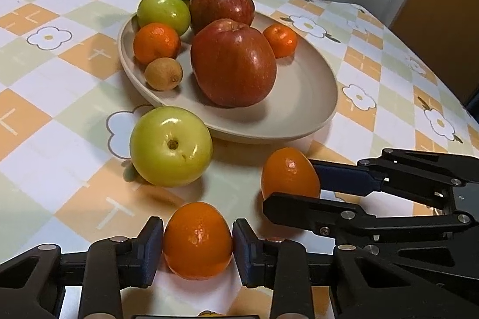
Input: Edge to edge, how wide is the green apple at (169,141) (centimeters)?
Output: 4.6 cm.
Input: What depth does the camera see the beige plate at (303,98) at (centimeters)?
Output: 28.4 cm.
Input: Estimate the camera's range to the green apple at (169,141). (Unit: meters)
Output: 0.175 m.
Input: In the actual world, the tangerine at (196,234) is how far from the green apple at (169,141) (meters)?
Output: 0.054 m.
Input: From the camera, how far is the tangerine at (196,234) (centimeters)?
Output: 14.5 cm.
